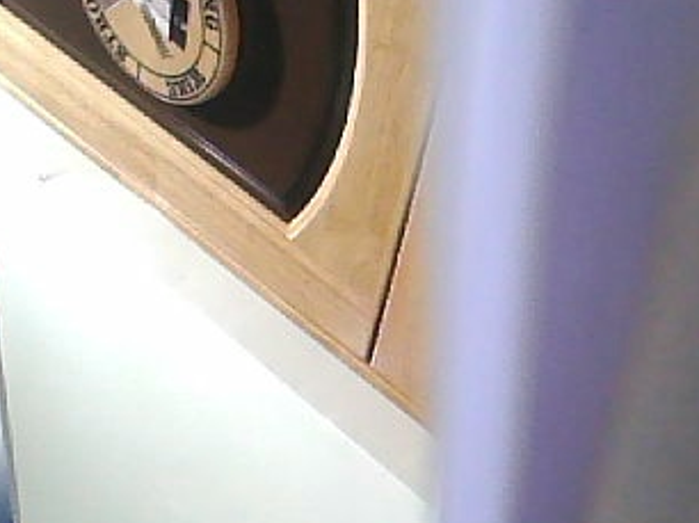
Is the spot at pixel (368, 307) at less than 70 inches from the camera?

yes

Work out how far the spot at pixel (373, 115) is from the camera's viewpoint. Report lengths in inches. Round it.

roughly 36 inches

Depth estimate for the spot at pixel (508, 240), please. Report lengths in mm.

roughly 243 millimeters

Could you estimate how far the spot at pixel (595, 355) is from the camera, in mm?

roughly 313 millimeters

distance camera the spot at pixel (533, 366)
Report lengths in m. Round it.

roughly 0.22 meters

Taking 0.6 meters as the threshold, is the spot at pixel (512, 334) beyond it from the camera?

no

